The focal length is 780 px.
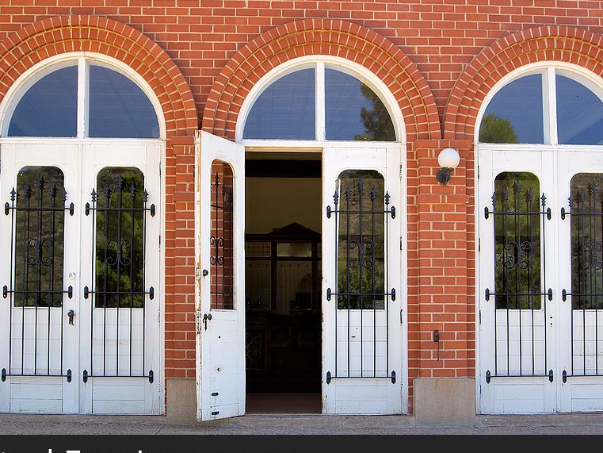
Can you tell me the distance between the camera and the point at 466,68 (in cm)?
771

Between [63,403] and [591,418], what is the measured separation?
5.08 meters

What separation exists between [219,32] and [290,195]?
4.75 metres

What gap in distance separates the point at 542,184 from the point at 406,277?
168 cm

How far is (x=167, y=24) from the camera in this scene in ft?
25.1

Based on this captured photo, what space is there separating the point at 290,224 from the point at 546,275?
4.51 m

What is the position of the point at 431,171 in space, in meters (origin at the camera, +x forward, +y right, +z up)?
(7.53, 1.25, 0.53)

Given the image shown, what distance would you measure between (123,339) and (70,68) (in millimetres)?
2743

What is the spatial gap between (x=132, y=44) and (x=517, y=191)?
4055 mm

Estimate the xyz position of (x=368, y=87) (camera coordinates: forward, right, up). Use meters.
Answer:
(7.88, 0.67, 1.40)

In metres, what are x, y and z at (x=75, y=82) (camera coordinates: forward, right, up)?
(7.81, -2.24, 1.43)

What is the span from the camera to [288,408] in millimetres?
8089

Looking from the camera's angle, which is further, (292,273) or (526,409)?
(292,273)

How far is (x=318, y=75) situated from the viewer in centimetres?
780

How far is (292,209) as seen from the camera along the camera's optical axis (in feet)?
39.1

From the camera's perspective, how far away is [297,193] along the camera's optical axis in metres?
12.2

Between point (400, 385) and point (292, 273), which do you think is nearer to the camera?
point (400, 385)

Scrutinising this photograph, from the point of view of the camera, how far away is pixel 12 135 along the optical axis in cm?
777

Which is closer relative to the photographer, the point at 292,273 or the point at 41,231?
the point at 41,231

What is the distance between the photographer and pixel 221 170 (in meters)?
7.51

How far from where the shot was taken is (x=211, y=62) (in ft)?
25.1
